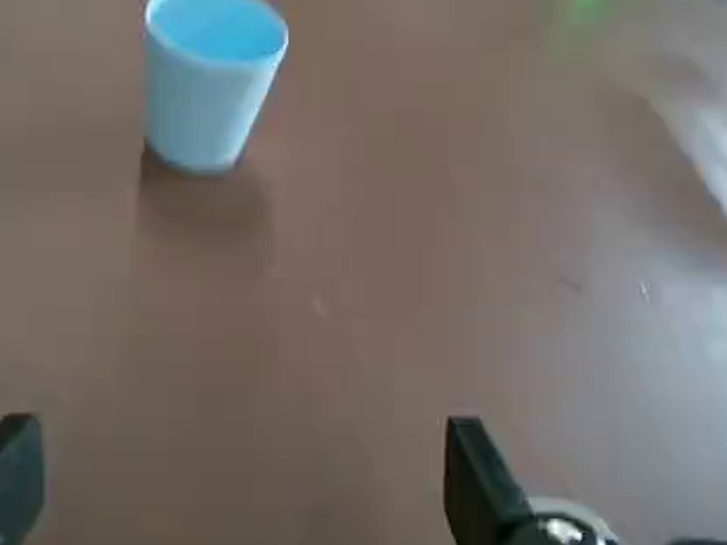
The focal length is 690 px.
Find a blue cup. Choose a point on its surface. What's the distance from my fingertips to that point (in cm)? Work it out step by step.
Where the fingertips would meet: pixel (248, 425), depth: about 15.6 cm
Blue cup: pixel (216, 38), depth: about 39.9 cm
Ahead = object depth - fingertip depth = 39.9 - 15.6 = 24.3 cm
Right of the fingertips: about -3.1 cm
Down from the fingertips: about -14.6 cm
Straight-line distance = sqrt(ahead^2 + right^2 + down^2) = sqrt(24.3^2 + (-3.1)^2 + (-14.6)^2) = 28.5 cm
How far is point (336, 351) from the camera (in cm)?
34.4
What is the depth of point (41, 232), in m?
0.340
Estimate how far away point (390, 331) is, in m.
0.362
